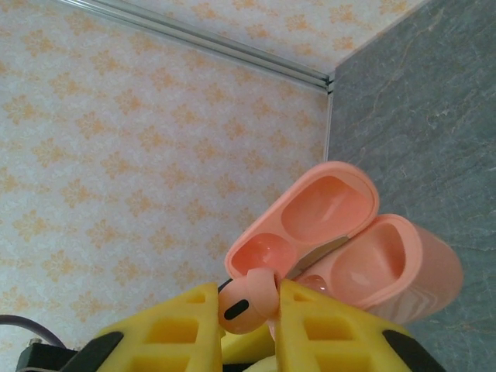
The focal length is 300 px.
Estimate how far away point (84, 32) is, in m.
0.639
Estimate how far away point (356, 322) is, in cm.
6.7
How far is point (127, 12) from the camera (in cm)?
65.7
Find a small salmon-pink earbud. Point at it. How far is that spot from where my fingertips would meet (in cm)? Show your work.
Where the fingertips would meet: pixel (252, 297), depth ≈ 9.3 cm
Small salmon-pink earbud: pixel (249, 298), depth ≈ 8.6 cm
Forward = object depth − fingertip depth = 8.6 − 9.3 = -0.7 cm
Right of the fingertips ≈ -0.1 cm
Down from the fingertips ≈ -0.2 cm
Total distance = √(forward² + right² + down²) = √((-0.7)² + (-0.1)² + (-0.2)²) = 0.7 cm
